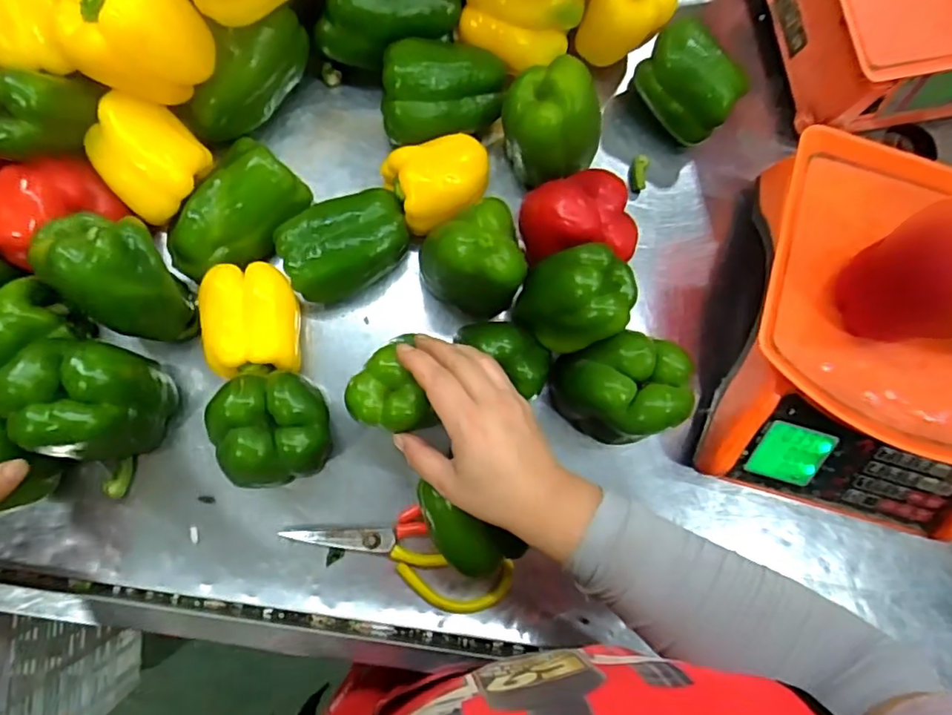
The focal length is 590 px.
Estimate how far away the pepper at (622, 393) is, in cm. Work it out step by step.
Edges: (549, 386), (693, 386)
Real span ≈ 11.9 cm
Apparent span = 693 − 549 = 144 px
Depth = focal length × real span / apparent span = 590 × 11.9 / 144 = 48.8 cm
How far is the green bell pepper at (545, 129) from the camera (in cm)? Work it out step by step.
Edges: (555, 58), (554, 179)
Real span ≈ 10.4 cm
Apparent span = √((555 − 554)² + (179 − 58)²) = 121 px
Depth = focal length × real span / apparent span = 590 × 10.4 / 121 = 50.7 cm
